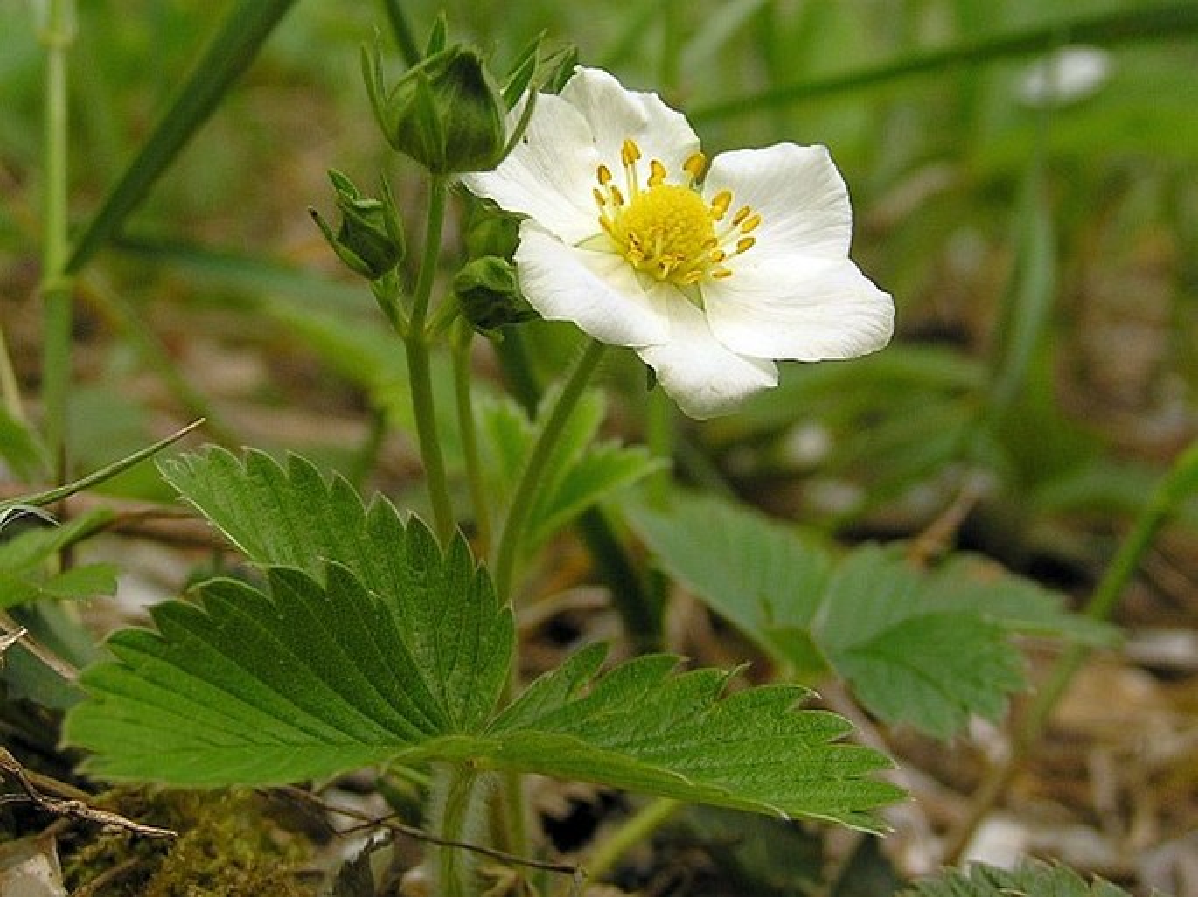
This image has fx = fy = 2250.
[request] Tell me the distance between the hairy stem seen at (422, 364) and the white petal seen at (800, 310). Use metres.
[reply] They're about 0.019 metres apart.
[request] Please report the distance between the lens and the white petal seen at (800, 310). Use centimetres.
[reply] About 11.2 centimetres.
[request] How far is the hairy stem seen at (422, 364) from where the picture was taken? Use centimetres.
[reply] Depth: 10.8 centimetres.
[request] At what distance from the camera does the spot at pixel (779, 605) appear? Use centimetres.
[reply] Roughly 14.0 centimetres.
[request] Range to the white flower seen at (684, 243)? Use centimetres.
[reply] 11.2 centimetres or so.
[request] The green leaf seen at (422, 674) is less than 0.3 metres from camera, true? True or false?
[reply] true
